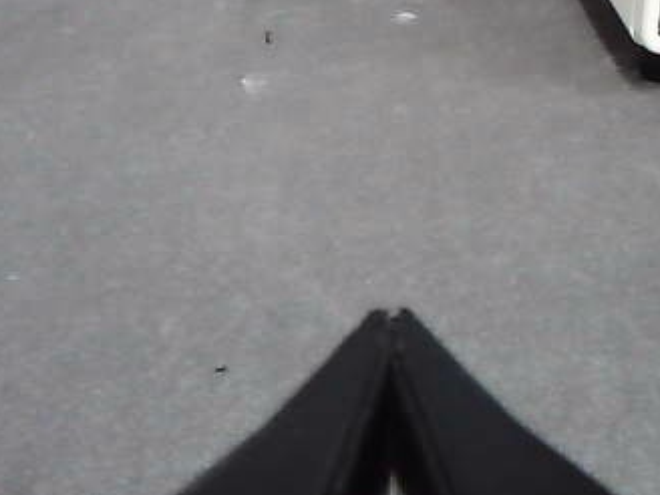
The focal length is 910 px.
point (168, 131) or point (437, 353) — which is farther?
point (168, 131)

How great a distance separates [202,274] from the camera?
33.4 centimetres

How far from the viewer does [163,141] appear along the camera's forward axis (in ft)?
1.337

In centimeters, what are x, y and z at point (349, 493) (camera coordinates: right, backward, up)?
(0.2, -9.1, -2.4)

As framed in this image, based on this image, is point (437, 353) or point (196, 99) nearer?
point (437, 353)

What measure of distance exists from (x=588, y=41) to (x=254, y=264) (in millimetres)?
221

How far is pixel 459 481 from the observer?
86 mm

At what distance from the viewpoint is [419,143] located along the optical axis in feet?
1.270

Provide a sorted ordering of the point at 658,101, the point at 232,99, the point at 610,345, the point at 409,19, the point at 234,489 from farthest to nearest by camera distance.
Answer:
1. the point at 409,19
2. the point at 232,99
3. the point at 658,101
4. the point at 610,345
5. the point at 234,489

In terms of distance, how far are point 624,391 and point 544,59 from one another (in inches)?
8.33

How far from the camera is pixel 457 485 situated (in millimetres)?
85

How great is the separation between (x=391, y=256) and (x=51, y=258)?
127 millimetres

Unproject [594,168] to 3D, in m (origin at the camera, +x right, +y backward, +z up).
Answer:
(0.106, -0.360, 0.032)

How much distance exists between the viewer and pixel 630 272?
31.1cm

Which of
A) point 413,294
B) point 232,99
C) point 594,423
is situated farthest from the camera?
point 232,99

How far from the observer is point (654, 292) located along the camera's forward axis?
0.301 meters

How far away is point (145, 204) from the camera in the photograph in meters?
0.371

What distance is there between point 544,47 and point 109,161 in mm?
216

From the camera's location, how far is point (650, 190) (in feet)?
1.132

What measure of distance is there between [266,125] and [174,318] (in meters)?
0.124

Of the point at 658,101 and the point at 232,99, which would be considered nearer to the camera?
the point at 658,101

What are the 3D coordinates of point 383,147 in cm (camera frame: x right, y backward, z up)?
(2.3, -38.7, 4.2)

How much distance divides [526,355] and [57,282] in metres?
0.168
